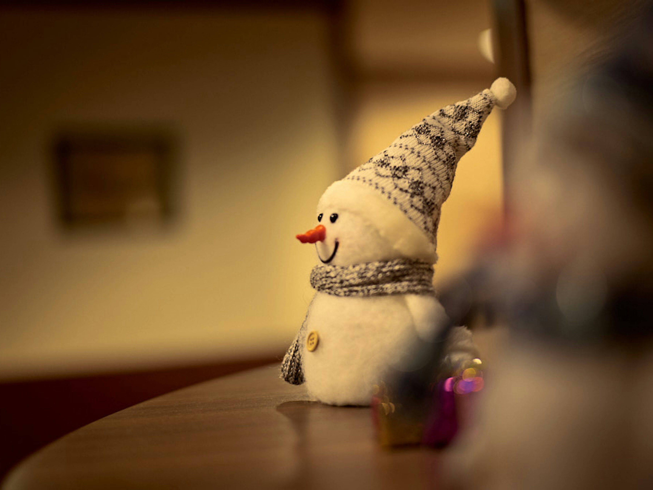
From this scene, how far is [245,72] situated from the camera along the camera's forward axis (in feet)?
10.5

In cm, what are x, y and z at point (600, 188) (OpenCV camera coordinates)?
(12, -3, 27)

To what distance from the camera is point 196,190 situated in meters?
3.15

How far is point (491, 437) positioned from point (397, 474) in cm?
9

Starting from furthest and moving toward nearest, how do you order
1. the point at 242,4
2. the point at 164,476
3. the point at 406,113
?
the point at 242,4 > the point at 406,113 > the point at 164,476

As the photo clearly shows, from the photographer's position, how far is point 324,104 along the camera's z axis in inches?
129

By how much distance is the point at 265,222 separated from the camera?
319 centimetres

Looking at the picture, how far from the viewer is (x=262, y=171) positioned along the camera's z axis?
3187 millimetres

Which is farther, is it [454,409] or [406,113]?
[406,113]

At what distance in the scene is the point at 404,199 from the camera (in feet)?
1.69

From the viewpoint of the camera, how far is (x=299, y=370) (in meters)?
0.59

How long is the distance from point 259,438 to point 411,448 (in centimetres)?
12

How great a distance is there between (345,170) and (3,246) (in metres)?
1.72

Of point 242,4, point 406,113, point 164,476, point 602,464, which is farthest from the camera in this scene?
point 242,4

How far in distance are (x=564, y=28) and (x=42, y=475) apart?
0.58 m

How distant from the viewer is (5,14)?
2977 millimetres

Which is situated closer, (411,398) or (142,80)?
(411,398)

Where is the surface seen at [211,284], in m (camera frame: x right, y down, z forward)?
(-0.60, 0.21, 3.15)

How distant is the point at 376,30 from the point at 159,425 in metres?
2.55

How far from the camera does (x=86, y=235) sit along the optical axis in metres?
3.05

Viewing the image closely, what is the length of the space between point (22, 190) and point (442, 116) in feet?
9.64

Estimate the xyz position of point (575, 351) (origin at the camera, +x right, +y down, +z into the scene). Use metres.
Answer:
(0.11, 0.05, 0.26)

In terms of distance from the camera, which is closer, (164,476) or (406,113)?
(164,476)
